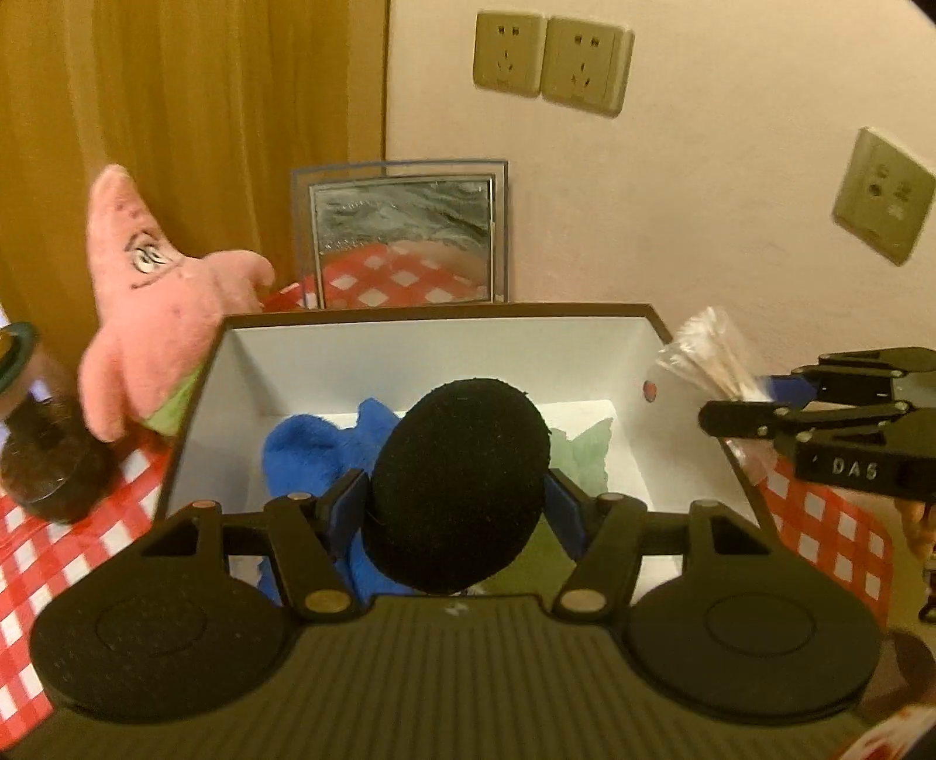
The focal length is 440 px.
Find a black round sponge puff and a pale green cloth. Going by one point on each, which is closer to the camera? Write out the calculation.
Black round sponge puff: pixel (456, 481), depth ~ 13.0 cm
Pale green cloth: pixel (544, 566), depth ~ 26.5 cm
Compare the depths: 13.0 < 26.5
Closer: black round sponge puff
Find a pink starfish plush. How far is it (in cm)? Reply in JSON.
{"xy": [164, 301], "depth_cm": 27.9}
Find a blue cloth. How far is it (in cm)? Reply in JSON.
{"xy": [307, 452], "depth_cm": 25.8}
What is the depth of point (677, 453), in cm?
29.8
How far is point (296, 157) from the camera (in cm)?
43.5
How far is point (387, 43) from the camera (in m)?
0.43
